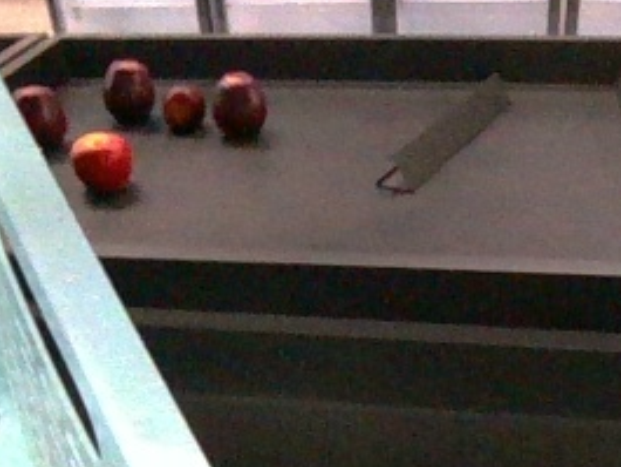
> Which is nearer in depth, the spot at (434,172) or the spot at (36,285)?
The spot at (36,285).
> Depth to the spot at (101,355), please.
About 25.0 cm.
> How far does the camera sit from the spot at (165,400)?
About 24.3 cm.
> Could you estimate how far the spot at (261,134) is from the camera?
About 133.6 cm.
> I'm wondering how far the spot at (101,355) is from the spot at (38,57).
About 133.8 cm.
> If you stretched a string from the spot at (165,400) straight to the spot at (158,127), how long would it be?
About 117.7 cm.
> Please report the distance between the lens and the spot at (38,57).
About 150.6 cm.
